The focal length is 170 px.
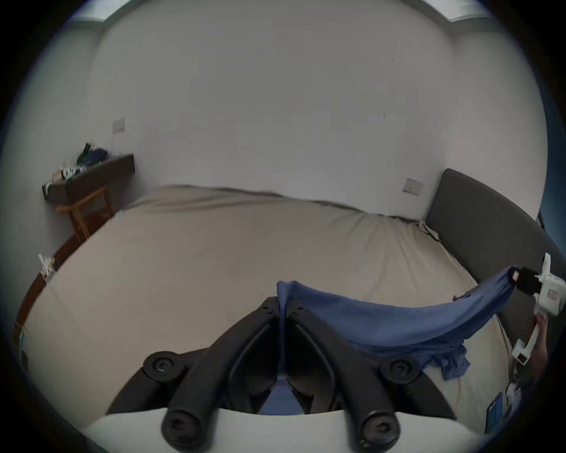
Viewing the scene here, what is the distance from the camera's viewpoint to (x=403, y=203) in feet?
3.308

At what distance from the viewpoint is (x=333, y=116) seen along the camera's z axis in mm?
760

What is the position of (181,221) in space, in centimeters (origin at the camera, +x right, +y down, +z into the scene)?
(-43.1, -2.5, 62.7)

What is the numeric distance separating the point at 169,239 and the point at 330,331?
0.627 m

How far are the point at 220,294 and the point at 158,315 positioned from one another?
169 millimetres

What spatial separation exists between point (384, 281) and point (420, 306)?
0.539 ft

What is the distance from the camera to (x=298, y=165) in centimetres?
91.6

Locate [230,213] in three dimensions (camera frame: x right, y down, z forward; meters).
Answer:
(-0.244, -0.064, 0.744)

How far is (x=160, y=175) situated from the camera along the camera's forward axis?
0.933 metres

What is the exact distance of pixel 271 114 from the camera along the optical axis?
30.18 inches

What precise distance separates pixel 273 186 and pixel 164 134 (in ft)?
2.633

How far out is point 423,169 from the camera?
0.861m

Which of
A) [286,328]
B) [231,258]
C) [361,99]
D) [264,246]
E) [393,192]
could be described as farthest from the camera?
[393,192]

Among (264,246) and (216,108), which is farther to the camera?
(216,108)

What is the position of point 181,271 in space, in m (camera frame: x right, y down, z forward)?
(-0.292, 0.126, 0.416)

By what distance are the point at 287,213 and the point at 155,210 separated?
0.666 meters

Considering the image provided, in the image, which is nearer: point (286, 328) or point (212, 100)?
point (286, 328)

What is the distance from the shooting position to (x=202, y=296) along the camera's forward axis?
0.364m

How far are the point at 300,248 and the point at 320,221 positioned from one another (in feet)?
0.841

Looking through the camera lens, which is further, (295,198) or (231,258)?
(295,198)

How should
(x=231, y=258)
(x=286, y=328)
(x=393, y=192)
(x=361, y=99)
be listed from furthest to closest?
(x=393, y=192) > (x=361, y=99) > (x=231, y=258) > (x=286, y=328)

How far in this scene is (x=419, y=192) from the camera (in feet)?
3.127

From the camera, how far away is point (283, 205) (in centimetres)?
90.5
